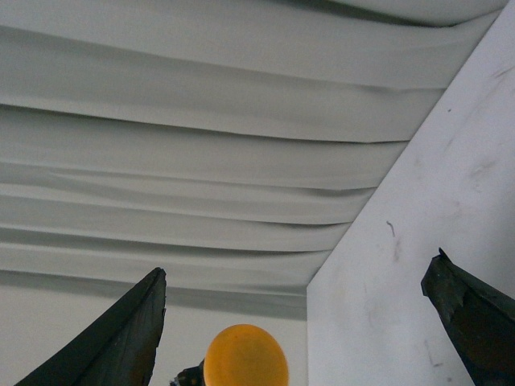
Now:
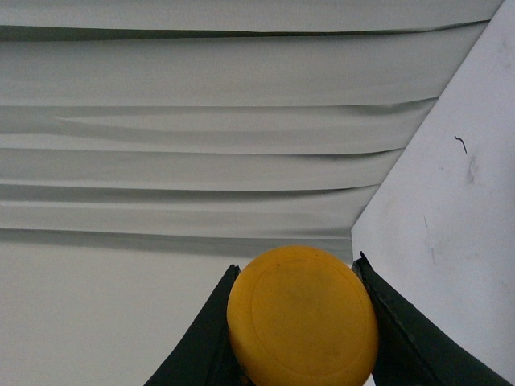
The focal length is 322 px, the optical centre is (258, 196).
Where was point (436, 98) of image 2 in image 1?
[375, 188]
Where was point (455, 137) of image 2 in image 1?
[387, 222]
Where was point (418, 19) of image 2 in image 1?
[358, 136]
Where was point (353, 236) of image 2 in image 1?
[308, 294]
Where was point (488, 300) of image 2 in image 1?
[407, 360]
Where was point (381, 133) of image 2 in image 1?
[333, 210]
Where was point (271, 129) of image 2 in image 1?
[241, 200]
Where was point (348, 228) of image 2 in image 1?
[304, 286]
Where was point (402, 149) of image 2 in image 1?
[350, 223]
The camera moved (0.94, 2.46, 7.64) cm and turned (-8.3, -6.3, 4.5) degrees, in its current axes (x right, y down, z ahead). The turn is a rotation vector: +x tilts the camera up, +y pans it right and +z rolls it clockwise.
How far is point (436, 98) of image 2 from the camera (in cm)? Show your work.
Same point in image 1: (375, 188)
Lens distortion: small
Without the rotation = (375, 188) rotated by (8.3, 6.3, -4.5) degrees = (416, 128)
Disparity in y = 128 − 98 = 30 px
Pixels from centre = 128 − 196 = -68 px
Depth = (focal length × move down − pixels from centre × move ahead) ÷ disparity = (322 × 2.46 − (-68) × 7.64) ÷ 30 = (792.12 − (-519.52)) ÷ 30 = 1311.64 ÷ 30 = 43.7 cm
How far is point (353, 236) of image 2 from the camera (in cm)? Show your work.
Same point in image 1: (308, 294)
Lens distortion: small
Without the rotation = (308, 294) rotated by (8.3, 6.3, -4.5) degrees = (349, 241)
Disparity in y = 241 − 236 = 5 px, too small to triangulate
Depth by eye ≈ 82.9 cm
